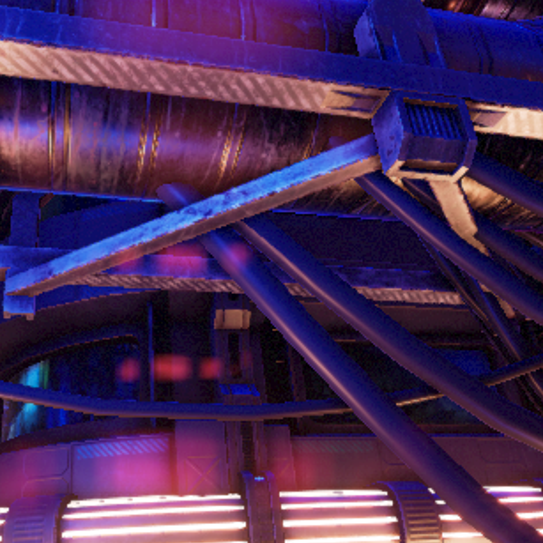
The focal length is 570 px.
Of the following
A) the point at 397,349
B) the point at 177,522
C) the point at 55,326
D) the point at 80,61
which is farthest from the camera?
the point at 55,326

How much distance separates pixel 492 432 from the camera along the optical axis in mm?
7937

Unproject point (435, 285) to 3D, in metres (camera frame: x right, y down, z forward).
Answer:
(1.31, 0.15, 5.02)

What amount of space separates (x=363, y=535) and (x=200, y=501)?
1.63 meters

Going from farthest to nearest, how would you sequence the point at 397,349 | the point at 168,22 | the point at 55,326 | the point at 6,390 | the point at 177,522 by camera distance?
the point at 55,326 → the point at 177,522 → the point at 397,349 → the point at 168,22 → the point at 6,390

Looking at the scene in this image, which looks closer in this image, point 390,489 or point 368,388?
point 368,388

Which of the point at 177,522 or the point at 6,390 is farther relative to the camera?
the point at 177,522

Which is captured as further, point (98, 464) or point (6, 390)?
point (98, 464)

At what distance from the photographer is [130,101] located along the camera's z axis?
302 centimetres

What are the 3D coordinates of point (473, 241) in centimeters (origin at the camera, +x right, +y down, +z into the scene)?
(122, -16, 386)

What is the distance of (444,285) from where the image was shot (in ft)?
16.6

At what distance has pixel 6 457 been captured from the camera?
5823mm

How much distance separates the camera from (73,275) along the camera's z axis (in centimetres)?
354

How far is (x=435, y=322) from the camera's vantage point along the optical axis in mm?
8184

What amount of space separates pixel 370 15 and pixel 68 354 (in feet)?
18.2

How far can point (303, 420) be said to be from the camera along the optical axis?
7.05 m

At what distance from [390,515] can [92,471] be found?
302cm

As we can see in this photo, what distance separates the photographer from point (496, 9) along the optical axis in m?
7.04

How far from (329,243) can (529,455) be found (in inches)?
139

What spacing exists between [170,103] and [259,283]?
3.63 feet

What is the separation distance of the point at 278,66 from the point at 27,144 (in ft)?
4.56

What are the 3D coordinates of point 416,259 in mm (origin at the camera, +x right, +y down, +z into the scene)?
(1891, -118, 8250)

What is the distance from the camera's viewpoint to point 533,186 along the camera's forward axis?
3517 mm
